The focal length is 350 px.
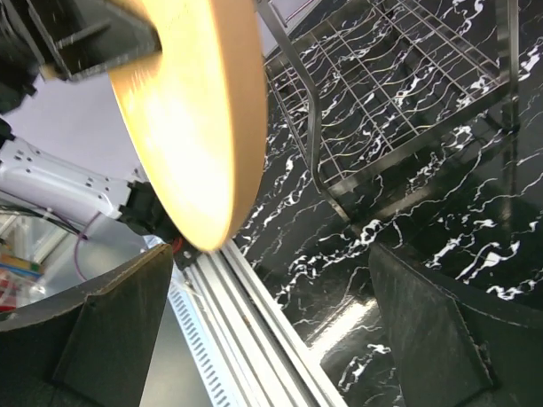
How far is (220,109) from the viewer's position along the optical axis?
11.2 cm

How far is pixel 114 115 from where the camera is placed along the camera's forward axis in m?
0.844

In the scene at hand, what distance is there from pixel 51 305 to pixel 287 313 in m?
0.474

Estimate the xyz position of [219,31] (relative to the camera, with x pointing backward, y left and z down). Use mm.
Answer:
(-100, 15, -49)

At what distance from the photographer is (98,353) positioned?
0.280 feet

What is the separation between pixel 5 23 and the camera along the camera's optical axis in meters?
0.266

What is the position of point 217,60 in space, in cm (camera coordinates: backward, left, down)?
(-10.2, 1.6, -4.2)

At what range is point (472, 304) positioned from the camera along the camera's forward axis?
3.10 inches

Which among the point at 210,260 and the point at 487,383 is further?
the point at 210,260

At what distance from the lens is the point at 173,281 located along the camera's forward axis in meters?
0.683

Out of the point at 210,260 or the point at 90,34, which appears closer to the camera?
the point at 90,34

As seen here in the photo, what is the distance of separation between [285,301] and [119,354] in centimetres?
46.1

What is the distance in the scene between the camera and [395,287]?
0.117 metres

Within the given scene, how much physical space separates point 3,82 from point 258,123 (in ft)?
1.065

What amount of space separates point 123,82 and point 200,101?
95mm

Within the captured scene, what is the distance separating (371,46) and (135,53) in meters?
0.594

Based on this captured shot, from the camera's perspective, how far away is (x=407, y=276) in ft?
0.347

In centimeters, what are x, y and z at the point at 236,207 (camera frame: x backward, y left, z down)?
(-13.6, 1.4, 0.1)

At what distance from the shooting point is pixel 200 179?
0.656 feet

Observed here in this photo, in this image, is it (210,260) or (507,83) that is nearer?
(507,83)

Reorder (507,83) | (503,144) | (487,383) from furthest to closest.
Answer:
(503,144)
(507,83)
(487,383)

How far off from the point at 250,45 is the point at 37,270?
112.8 cm

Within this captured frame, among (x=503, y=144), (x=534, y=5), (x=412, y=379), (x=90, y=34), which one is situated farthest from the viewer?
(x=534, y=5)
